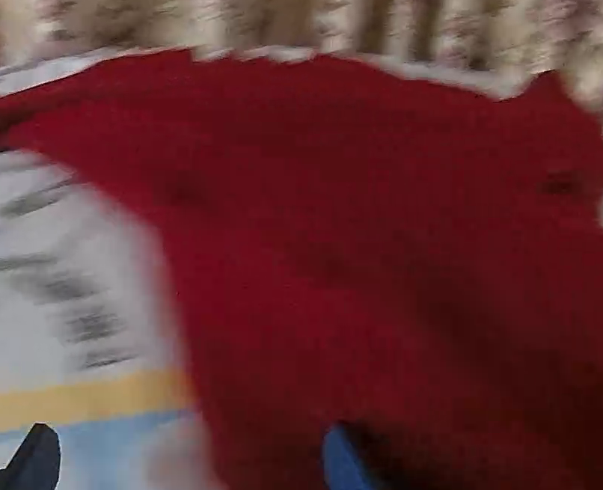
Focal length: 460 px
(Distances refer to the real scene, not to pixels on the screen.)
**Say how far the spot at pixel [375, 476] is from the spot at pixel [89, 396]. Roughly is fine. Tell me briefly.**
It's about 108 millimeters.

**Can you tell how far the spot at pixel [375, 476] is from the camera? Roughly is fine. Tell me briefly.**
Roughly 90 millimeters.

**the depth at the spot at pixel [286, 211]? Roughly is fine. Tell me briefly.**
227 millimeters or so.

**Does the spot at pixel [521, 191] sit beyond the 400 millimeters mark from the camera?**
no

**Which is nearer to us in this shot, the spot at pixel [156, 414] or the spot at pixel [509, 334]? Tell me briefly.**
The spot at pixel [156, 414] is closer to the camera.

**Is the spot at pixel [89, 396] more distant from the camera than 65 millimeters?**
yes

**Straight-line distance, the spot at pixel [156, 414] to the spot at pixel [509, 334]? Roughly is fine. Tell me briefly.**
Best guess: 148 millimeters.

**How far is the spot at pixel [53, 418] from me, looking through this camera? Roughly is fine. Tell me briefly.**
The spot at pixel [53, 418] sits about 135 millimeters away.

